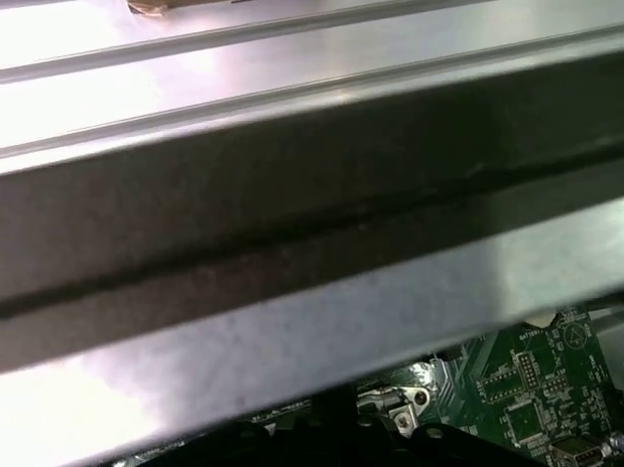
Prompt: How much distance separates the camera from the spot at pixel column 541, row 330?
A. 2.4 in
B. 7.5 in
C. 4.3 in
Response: B. 7.5 in

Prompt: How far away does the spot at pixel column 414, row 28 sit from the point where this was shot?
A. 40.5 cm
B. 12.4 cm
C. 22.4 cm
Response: C. 22.4 cm

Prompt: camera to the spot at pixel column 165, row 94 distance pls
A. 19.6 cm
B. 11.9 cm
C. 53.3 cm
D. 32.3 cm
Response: A. 19.6 cm

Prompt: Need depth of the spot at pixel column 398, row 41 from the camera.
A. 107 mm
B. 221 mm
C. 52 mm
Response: B. 221 mm

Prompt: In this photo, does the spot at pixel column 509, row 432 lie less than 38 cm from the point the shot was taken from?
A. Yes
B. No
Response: A. Yes

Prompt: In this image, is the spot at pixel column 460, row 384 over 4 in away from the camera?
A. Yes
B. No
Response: A. Yes

